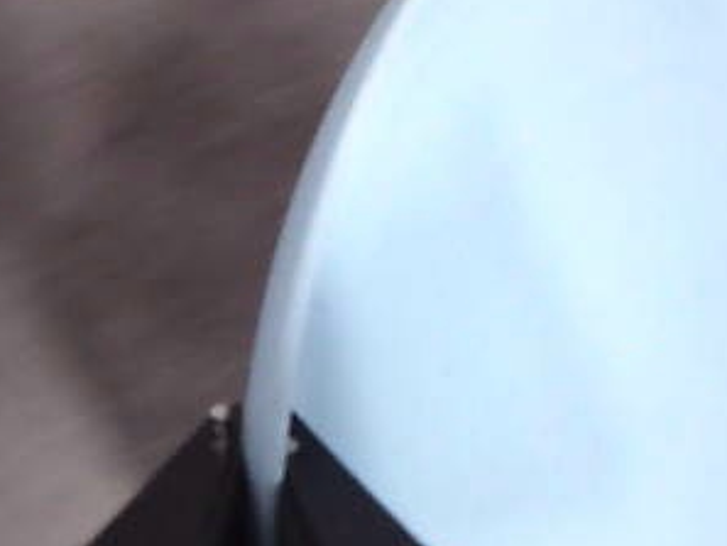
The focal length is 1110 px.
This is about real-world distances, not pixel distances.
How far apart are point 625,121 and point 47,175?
126 mm

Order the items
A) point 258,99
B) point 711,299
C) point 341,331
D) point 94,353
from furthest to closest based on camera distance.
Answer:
point 258,99 → point 94,353 → point 711,299 → point 341,331

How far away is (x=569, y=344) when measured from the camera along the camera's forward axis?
0.176 metres

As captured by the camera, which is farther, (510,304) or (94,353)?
(94,353)

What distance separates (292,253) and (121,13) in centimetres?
15.2

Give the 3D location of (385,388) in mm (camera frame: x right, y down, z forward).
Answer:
(3, 16, 153)

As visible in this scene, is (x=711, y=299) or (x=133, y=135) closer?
(x=711, y=299)

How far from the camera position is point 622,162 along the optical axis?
0.182m

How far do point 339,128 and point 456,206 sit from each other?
41mm

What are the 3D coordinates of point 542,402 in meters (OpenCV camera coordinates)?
(0.027, 0.020, 0.173)

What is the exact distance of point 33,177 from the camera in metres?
0.240

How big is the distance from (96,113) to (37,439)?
0.241ft

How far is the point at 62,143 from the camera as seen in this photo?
243mm

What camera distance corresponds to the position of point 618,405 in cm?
18.2

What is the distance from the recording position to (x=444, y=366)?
0.526 feet

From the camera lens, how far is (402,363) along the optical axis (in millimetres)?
155

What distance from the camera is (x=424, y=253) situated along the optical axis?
15.8 cm

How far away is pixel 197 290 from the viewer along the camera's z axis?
248mm

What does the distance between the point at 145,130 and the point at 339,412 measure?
123mm

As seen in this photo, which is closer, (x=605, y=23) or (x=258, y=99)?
(x=605, y=23)

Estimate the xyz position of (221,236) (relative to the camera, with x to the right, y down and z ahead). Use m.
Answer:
(-0.032, -0.008, 0.251)

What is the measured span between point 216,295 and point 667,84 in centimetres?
11.0

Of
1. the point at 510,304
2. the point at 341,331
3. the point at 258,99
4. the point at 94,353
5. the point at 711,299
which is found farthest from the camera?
the point at 258,99
